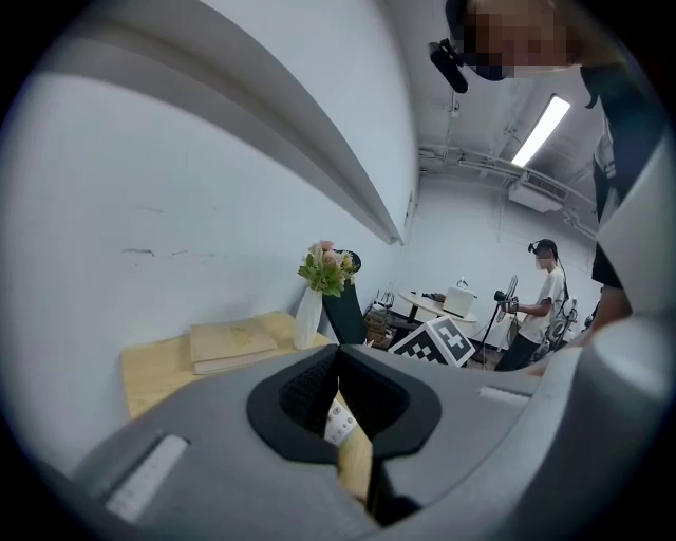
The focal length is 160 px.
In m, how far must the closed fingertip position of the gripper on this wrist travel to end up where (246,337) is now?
0.43

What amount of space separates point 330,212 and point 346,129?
17.32 inches

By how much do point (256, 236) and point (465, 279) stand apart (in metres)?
3.58

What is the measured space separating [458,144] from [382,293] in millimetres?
2977

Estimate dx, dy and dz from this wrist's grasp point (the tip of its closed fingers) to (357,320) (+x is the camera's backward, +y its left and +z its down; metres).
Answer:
(-0.964, -0.134, 0.320)

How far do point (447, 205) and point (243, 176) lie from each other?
3.67 meters

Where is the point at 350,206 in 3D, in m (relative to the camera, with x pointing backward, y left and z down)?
(-1.044, -0.088, -0.413)

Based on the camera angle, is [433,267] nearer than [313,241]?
No

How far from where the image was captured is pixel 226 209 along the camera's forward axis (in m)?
0.40

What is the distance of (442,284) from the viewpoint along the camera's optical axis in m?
2.89

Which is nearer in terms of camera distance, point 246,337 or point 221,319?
point 246,337

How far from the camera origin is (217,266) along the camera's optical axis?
42.0 centimetres

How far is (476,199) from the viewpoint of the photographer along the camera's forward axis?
2521 millimetres

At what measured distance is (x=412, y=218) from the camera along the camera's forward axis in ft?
10.25

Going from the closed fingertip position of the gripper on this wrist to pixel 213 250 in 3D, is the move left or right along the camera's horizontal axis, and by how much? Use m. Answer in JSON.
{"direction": "left", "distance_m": 0.370}

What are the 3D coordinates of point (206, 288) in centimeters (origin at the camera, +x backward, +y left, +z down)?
(-40.1, 39.5, 6.6)

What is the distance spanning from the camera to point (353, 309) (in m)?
1.06

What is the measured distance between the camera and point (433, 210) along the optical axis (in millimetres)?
2957

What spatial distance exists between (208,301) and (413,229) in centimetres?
352.7

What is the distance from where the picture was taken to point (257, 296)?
23.13 inches

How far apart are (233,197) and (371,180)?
0.69 meters

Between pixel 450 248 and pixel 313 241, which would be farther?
pixel 450 248

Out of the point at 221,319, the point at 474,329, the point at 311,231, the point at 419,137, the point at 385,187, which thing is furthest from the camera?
the point at 474,329

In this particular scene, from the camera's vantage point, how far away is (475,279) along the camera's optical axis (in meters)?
2.58

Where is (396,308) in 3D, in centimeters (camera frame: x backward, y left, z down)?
(-324.5, -127.3, 87.8)

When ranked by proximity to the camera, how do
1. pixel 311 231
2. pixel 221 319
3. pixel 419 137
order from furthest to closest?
pixel 419 137 > pixel 311 231 > pixel 221 319

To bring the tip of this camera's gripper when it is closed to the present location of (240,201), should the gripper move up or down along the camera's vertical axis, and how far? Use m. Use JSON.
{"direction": "up", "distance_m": 0.256}
